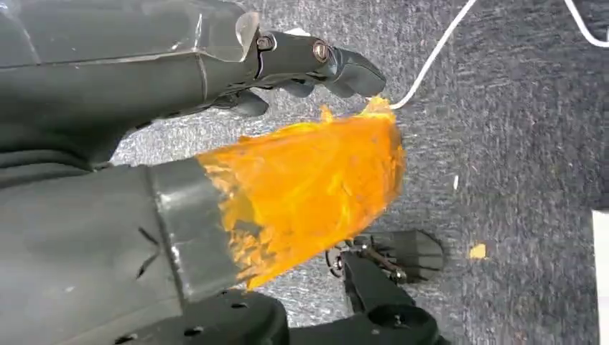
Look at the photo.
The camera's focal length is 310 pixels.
(1) What's the distance to the spot at (585, 205) from the camera position, in cm? Tell me briefly.
Solution: 48.5 centimeters.
(2) Estimate the camera's range to the spot at (425, 116). Report lengths in cm. Tell me briefly.
Solution: 59.7 centimeters from the camera.
(3) Say the depth of the spot at (523, 181). Report lengths in cm. Answer in a sentence.
Solution: It's 52.1 centimeters away.
(4) dist the spot at (425, 116) to the spot at (524, 90), in cm? Tell me briefly.
Solution: Close to 16.2 centimeters.
(5) Straight-line distance, the spot at (537, 17) to the spot at (523, 169), in cm? Tell me briefly.
Solution: Around 25.5 centimeters, point to point.
(6) Give an estimate of the distance between the spot at (523, 181) and the spot at (484, 248). Report lengths in cm. Tell me briefly.
Solution: ~13.2 centimeters
(7) Tell me how far into the scene the spot at (524, 90) sits, measured from the camera. Report lengths in cm. Tell me briefly.
Solution: Maybe 52.1 centimeters.
